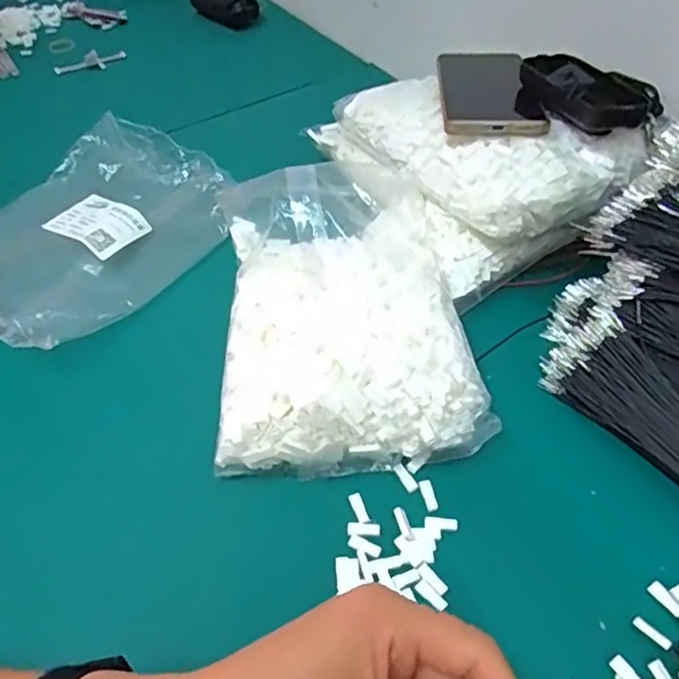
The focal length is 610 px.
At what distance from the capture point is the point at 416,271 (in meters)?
0.432

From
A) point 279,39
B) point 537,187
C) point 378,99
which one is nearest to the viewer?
point 537,187

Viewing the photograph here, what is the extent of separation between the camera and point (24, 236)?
0.518 m

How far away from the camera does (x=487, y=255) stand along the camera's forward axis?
1.564 feet

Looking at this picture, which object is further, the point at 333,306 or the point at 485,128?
the point at 485,128

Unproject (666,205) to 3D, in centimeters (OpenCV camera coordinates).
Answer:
(21.3, -8.7, 39.5)

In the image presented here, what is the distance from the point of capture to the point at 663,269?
406 mm

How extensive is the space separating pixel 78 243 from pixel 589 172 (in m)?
0.416

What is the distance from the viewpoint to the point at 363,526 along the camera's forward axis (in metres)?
0.368

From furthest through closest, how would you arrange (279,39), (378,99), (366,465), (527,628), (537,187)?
1. (279,39)
2. (378,99)
3. (537,187)
4. (366,465)
5. (527,628)

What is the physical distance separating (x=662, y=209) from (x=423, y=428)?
212 millimetres

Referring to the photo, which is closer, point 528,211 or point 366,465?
point 366,465

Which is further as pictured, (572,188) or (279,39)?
(279,39)

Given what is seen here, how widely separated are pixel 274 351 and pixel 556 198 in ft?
0.756

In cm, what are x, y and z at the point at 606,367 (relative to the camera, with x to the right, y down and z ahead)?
(17.5, 1.8, 39.6)

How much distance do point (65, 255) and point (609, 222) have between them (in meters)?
0.428

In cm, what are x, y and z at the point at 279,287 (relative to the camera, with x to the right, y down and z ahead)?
(-4.2, -3.7, 42.6)

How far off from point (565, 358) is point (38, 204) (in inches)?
18.40

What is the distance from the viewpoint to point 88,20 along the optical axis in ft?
2.851

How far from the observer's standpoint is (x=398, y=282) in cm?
42.6

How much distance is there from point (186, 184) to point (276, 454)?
13.22 inches

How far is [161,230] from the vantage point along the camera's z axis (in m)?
0.548

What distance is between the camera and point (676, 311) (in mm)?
406
